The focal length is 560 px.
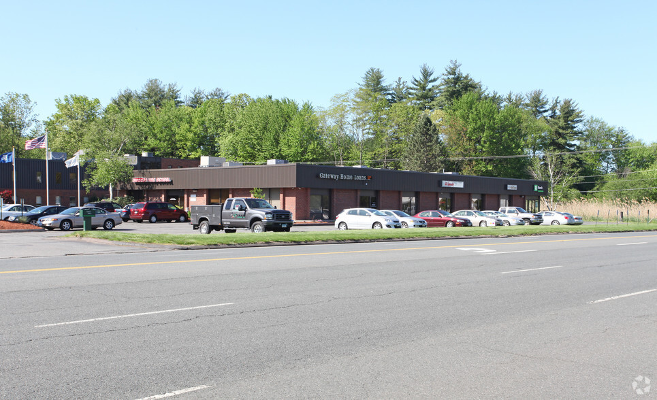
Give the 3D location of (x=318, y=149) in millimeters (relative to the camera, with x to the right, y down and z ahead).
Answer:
(-1350, -6705, 73938)

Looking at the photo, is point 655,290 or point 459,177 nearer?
point 655,290

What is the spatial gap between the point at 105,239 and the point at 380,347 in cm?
1864

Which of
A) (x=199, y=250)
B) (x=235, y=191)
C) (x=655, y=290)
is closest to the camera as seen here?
(x=655, y=290)

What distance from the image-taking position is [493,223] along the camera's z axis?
43.2 meters

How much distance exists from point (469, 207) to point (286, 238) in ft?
133

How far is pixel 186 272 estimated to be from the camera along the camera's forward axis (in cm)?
1297

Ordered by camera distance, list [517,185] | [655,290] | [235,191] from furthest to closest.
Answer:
[517,185]
[235,191]
[655,290]

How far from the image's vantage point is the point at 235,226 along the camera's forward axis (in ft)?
96.7

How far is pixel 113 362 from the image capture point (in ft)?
19.2

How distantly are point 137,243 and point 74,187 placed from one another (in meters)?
51.0

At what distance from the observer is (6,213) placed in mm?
37656

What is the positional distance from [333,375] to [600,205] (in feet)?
222

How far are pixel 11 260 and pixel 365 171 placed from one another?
36524 mm

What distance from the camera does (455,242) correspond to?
1009 inches

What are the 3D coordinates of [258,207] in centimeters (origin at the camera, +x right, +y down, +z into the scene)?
(-372, 42, 2967)

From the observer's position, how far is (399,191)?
53.2 metres

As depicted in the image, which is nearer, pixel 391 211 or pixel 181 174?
pixel 391 211

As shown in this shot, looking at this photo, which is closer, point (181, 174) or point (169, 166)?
point (181, 174)

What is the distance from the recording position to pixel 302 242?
76.5 ft

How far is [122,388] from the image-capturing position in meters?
5.13

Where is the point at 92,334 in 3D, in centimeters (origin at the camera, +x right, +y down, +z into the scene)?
(-294, 168, 699)

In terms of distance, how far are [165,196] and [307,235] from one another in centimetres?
3557
